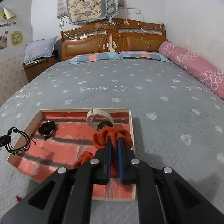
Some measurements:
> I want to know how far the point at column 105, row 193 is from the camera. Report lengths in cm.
15.6 cm.
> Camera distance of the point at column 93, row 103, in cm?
40.3 cm.
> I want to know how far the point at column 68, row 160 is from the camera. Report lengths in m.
0.215 m.
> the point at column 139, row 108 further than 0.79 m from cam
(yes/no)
No.
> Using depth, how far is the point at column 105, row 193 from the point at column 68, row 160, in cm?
11.4 cm.
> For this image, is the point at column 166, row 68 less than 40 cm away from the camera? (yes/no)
No.
